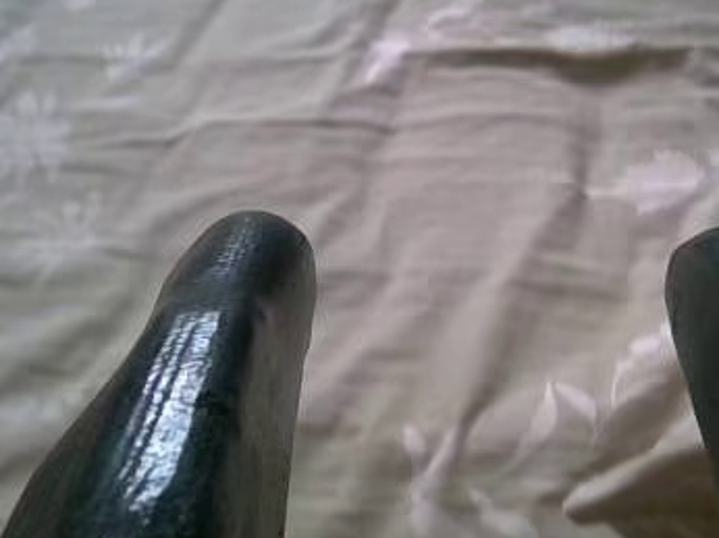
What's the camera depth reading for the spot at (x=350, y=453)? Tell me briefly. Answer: 41.6 cm from the camera.
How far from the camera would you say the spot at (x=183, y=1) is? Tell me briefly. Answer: Roughly 68.4 cm from the viewpoint.
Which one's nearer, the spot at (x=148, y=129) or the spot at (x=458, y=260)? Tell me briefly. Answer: Should be the spot at (x=458, y=260).
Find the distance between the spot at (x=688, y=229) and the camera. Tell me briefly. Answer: Close to 50.0 cm.
